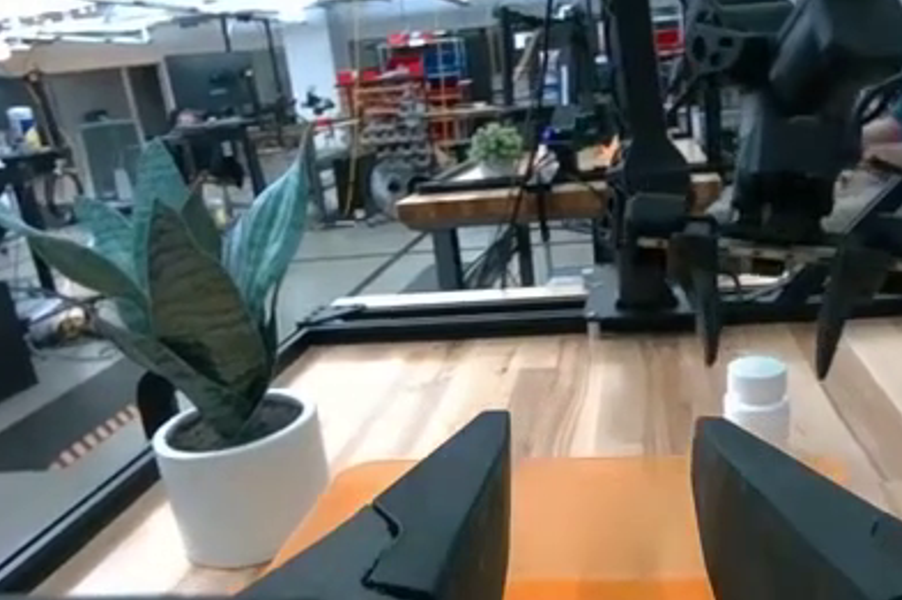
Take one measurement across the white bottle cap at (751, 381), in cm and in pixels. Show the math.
True size ≈ 3.5 cm
Opposite edges: (728, 381), (785, 381)
Apparent size = 785 - 728 = 57 px
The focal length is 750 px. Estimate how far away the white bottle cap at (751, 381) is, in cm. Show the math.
Depth = focal length × true size / apparent size = 750 × 3.5 / 57 = 46.1 cm
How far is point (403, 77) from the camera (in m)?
4.74
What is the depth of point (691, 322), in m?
0.76
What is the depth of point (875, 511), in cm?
7.2
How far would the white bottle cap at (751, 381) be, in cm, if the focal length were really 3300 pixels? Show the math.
Depth = focal length × true size / apparent size = 3300 × 3.5 / 57 = 202.6 cm
